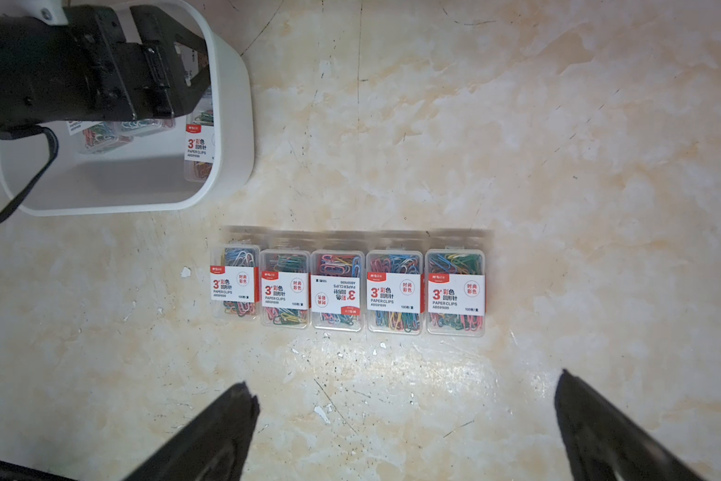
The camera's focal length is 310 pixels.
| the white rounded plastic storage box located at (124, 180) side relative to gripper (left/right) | Left |
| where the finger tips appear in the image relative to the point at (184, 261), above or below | Below |
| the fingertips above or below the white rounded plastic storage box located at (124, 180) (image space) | Below |
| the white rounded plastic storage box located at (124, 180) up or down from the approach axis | Down |
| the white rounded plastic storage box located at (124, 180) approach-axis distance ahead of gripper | 26.5 cm |
